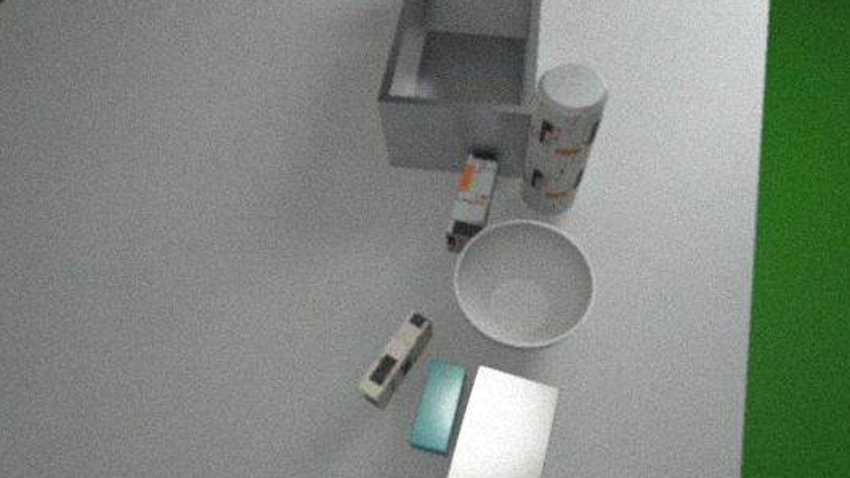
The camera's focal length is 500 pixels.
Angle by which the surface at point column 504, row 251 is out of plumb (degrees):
31
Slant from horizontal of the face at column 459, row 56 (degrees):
0
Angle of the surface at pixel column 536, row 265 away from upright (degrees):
41
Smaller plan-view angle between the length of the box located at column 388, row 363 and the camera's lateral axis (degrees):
57
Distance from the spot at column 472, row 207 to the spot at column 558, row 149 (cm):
9
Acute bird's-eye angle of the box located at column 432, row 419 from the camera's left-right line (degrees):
74
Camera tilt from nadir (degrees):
32
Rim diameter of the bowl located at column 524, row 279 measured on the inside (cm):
10
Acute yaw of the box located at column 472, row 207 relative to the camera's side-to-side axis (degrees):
75
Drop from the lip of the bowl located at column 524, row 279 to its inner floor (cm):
5
